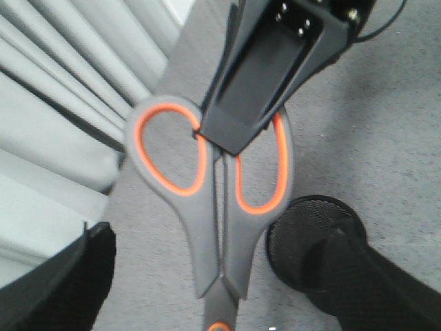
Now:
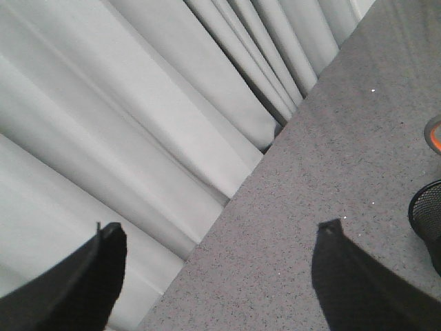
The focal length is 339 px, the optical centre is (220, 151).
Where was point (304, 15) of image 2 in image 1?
[118, 26]
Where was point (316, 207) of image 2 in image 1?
[176, 250]
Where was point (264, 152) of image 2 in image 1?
[108, 192]
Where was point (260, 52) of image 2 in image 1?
[72, 75]
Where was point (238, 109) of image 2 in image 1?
[59, 150]
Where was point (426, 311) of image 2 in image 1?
on the gripper
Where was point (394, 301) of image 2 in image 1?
on the gripper
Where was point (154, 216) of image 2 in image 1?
out of view
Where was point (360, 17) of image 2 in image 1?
[181, 24]
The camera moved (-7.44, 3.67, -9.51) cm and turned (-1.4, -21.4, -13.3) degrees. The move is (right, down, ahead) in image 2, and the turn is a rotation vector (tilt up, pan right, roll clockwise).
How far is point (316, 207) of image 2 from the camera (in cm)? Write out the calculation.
Match in image 1: (176, 250)
Lens distortion: small
Corrected for the turn = (176, 250) rotated by (1.4, 21.4, 13.3) degrees = (282, 244)
Disparity in y = 244 − 207 = 37 px
Pixels from centre = 244 − 151 = 93 px
Depth = (focal length × move down − pixels from centre × move ahead) ÷ disparity = (339 × 3.67 − 93 × (-9.51)) ÷ 37 = (1244.13 − (-884.43)) ÷ 37 = 2128.56 ÷ 37 = 57.5 cm
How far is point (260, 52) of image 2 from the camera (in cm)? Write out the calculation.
Match in image 1: (72, 75)
Lens distortion: small
Corrected for the turn = (72, 75) rotated by (1.4, 21.4, 13.3) degrees = (226, 56)
Disparity in x = 226 − 260 = -34 px
Pixels from centre = 226 − 220 = 6 px
Depth = (focal length × move right − pixels from centre × move ahead) ÷ disparity = (339 × (-7.44) − 6 × (-9.51)) ÷ (-34) = (-2522.16 − (-57.06)) ÷ (-34) = -2465.1 ÷ (-34) = 72.5 cm
